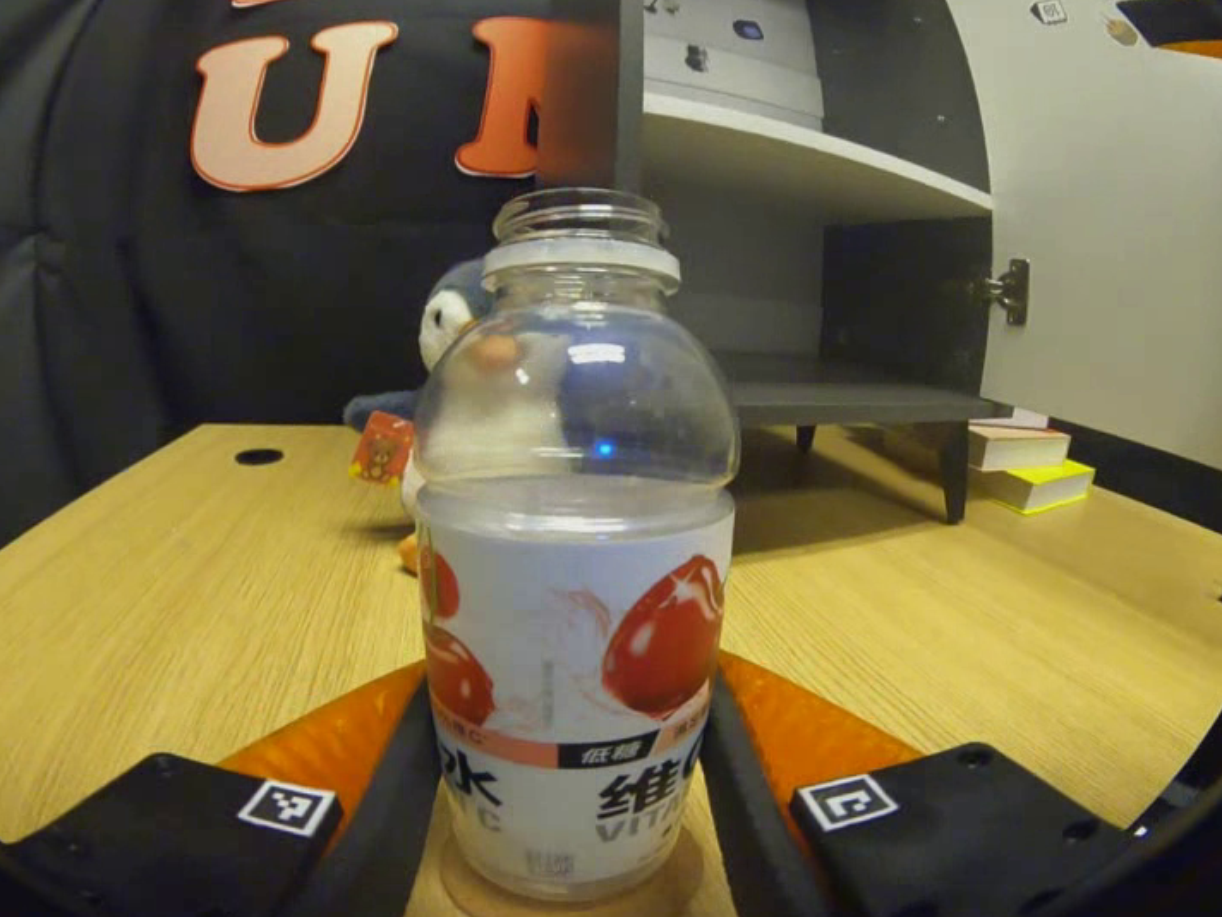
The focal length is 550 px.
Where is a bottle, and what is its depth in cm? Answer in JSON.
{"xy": [579, 440], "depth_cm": 8.9}
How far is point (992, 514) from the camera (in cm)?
42.1
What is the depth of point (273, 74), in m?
0.573
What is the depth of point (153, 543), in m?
0.331
